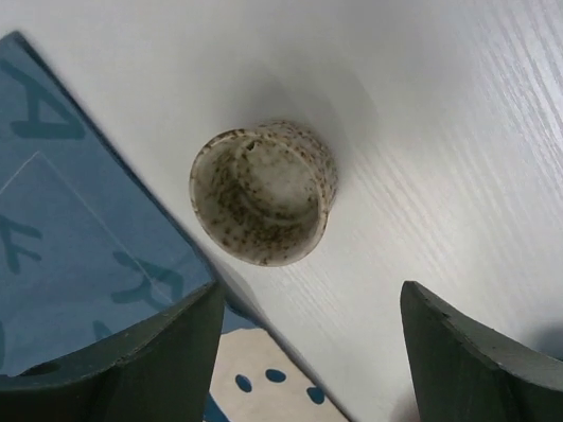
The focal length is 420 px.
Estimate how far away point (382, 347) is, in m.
0.270
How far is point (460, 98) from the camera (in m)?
0.191
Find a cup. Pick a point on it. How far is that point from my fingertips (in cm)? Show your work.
Where the fingertips would meet: at (310, 287), depth ~ 14.9 cm
Cup: at (263, 190), depth ~ 23.5 cm
Ahead = object depth - fingertip depth = 23.5 - 14.9 = 8.6 cm
Right of the fingertips ~ -2.9 cm
Down from the fingertips ~ -4.3 cm
Distance = sqrt(ahead**2 + right**2 + down**2) = sqrt(8.6**2 + (-2.9)**2 + (-4.3)**2) = 10.0 cm
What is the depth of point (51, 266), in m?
0.317
